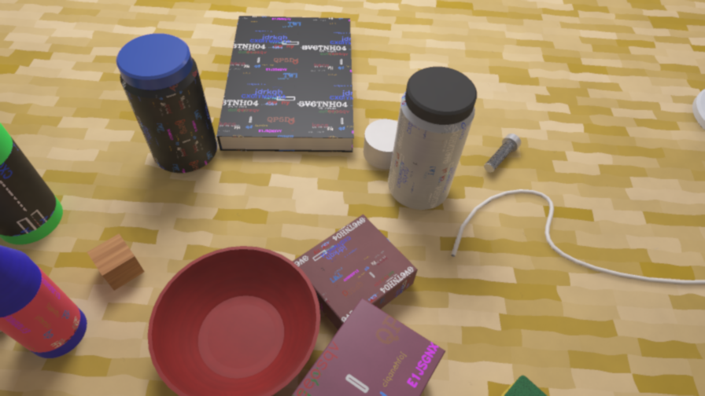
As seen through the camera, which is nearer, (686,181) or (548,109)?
(686,181)

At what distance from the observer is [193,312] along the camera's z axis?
1.376 ft

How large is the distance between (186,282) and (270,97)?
234 mm

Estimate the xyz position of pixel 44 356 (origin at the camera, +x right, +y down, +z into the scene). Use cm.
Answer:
(-24.5, 12.6, 39.9)

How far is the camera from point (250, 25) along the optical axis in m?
0.630

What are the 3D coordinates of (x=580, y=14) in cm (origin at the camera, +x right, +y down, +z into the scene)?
(32.5, -26.2, 71.5)

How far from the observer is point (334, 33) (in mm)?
628

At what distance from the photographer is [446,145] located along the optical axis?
1.382 ft

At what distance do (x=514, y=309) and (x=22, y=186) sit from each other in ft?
1.428

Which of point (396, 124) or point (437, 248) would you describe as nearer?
point (437, 248)

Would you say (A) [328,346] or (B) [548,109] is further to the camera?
(B) [548,109]

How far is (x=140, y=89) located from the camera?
0.427m

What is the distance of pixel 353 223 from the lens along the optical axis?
1.499 ft

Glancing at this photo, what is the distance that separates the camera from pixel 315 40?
618 mm

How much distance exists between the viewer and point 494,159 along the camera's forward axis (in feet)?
1.733

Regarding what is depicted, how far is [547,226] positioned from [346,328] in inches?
9.88

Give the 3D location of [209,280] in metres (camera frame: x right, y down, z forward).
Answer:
(-0.122, 0.070, 0.428)

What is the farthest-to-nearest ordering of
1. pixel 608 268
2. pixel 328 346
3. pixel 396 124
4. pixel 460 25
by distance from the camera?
pixel 460 25 → pixel 396 124 → pixel 608 268 → pixel 328 346

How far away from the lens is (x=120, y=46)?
631 millimetres

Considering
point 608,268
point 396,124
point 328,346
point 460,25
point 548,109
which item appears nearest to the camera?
point 328,346

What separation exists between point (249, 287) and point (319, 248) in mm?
69

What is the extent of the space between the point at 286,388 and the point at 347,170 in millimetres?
229
